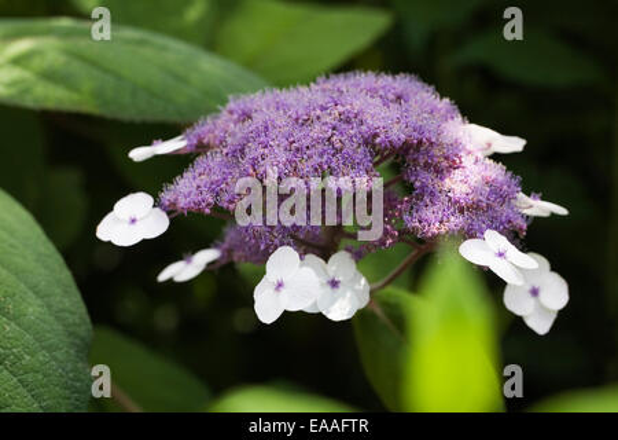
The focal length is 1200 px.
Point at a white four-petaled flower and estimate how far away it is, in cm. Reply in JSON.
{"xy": [537, 296], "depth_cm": 41.9}
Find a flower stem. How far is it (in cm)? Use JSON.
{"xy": [403, 267], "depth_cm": 43.8}
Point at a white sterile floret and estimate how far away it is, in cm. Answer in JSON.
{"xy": [497, 256], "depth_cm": 38.4}
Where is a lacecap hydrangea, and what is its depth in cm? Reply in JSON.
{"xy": [355, 151], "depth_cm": 40.3}
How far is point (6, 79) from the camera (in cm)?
52.4
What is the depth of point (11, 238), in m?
0.450
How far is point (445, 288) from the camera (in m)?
0.243
